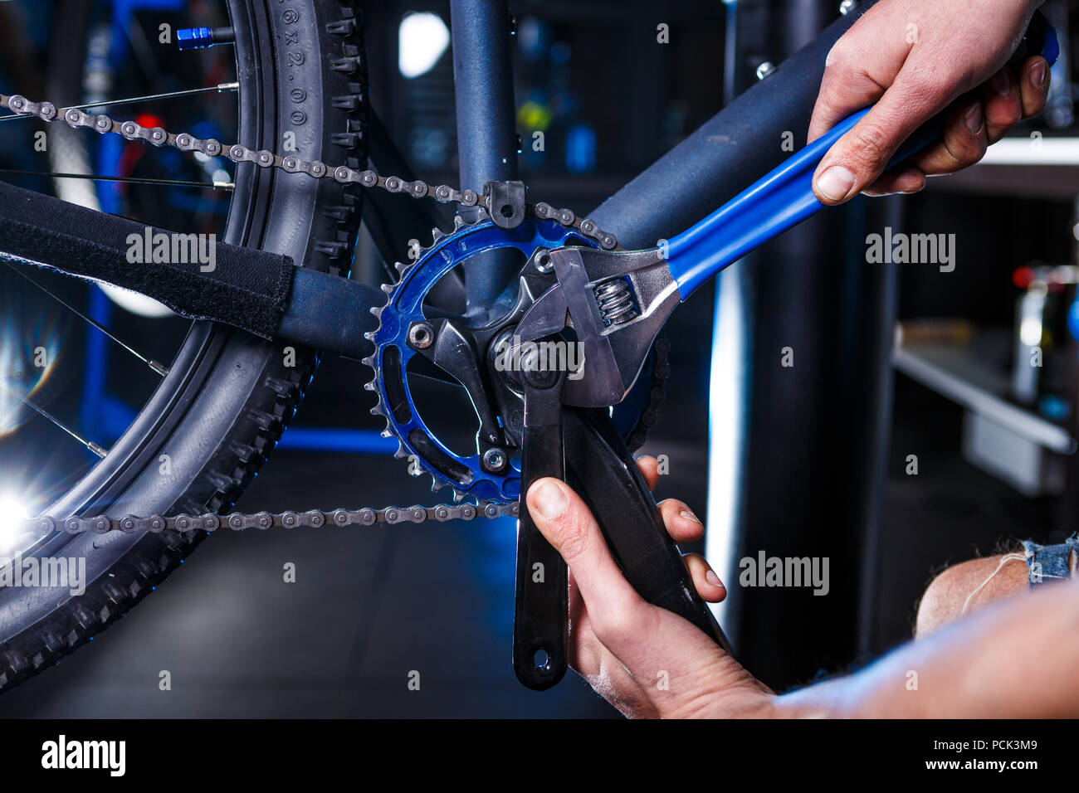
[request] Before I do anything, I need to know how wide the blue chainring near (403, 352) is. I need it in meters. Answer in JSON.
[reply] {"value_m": 0.161}
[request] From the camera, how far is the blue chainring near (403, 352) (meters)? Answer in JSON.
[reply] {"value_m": 0.769}
